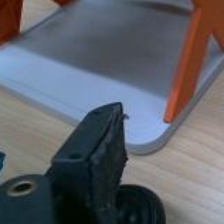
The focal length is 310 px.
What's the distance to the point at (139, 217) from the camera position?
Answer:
About 0.171 m
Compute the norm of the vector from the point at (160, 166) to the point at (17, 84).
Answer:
About 0.171 m
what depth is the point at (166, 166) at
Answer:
About 0.230 m
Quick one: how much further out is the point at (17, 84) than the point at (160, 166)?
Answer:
About 0.094 m
